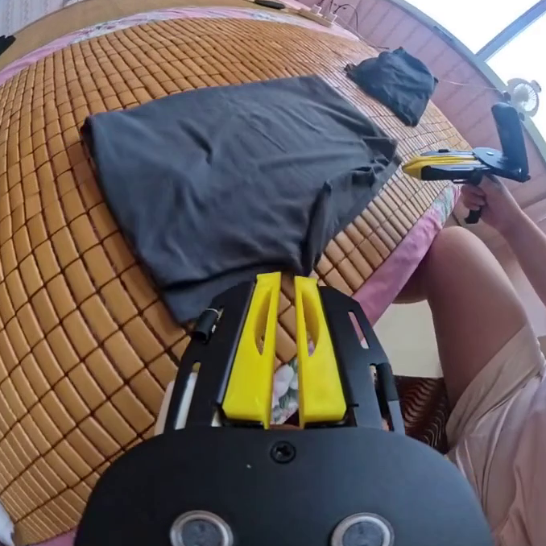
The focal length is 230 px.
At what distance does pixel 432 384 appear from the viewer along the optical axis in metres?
0.397

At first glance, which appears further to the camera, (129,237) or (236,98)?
(236,98)

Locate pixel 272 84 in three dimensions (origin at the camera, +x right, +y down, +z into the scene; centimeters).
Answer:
(-1.0, -41.0, 39.6)

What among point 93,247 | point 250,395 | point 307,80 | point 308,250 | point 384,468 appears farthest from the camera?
point 307,80

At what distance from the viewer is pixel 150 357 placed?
0.654 feet

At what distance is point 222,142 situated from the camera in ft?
0.983

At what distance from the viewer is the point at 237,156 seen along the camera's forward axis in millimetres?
300

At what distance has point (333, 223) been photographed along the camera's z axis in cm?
32.0

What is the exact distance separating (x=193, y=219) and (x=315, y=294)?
19.9cm

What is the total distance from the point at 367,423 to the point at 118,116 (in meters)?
0.443

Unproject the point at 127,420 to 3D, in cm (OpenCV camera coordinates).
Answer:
(-14.8, 14.4, 17.1)

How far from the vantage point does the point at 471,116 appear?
1.072 m

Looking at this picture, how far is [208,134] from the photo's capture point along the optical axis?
296 millimetres

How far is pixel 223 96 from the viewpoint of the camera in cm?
33.7

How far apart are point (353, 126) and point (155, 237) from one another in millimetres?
462

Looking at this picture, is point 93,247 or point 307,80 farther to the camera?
point 307,80

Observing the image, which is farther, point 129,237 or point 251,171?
point 251,171

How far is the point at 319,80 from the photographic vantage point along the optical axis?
1.511 feet

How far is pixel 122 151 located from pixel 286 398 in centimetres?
37.0

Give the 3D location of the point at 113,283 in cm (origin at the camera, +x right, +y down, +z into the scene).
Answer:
(-16.9, 1.0, 20.7)

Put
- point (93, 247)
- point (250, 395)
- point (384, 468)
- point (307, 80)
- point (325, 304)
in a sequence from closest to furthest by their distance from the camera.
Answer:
point (384, 468) → point (250, 395) → point (325, 304) → point (93, 247) → point (307, 80)

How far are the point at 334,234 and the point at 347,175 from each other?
133 mm

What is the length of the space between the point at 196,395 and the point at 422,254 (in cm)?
50.5
